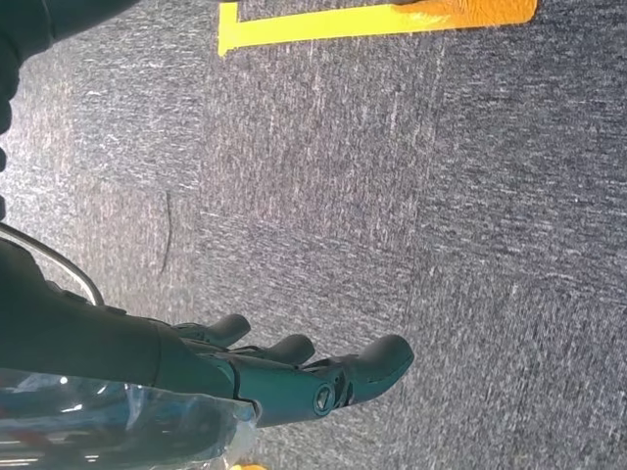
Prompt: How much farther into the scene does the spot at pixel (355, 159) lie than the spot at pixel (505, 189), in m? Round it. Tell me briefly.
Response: I'd say 0.10m.

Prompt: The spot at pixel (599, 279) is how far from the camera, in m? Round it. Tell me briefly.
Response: It's about 0.54m away.

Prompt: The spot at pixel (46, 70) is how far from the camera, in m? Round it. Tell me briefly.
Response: About 1.07m from the camera.

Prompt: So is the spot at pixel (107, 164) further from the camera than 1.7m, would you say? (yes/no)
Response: No.

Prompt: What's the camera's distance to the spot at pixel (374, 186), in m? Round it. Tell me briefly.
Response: That's 0.67m.

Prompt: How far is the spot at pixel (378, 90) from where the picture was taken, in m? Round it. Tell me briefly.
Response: It's 0.64m away.

